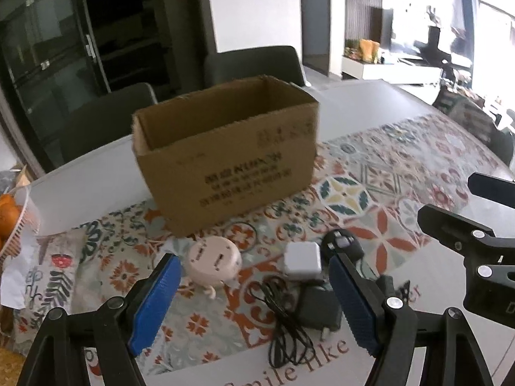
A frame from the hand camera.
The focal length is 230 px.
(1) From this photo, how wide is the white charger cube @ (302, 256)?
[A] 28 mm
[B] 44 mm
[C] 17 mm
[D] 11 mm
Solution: [B]
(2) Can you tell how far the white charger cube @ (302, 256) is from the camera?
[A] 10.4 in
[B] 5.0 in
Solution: [A]
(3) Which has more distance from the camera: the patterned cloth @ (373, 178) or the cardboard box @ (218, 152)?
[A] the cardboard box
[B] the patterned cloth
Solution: [B]
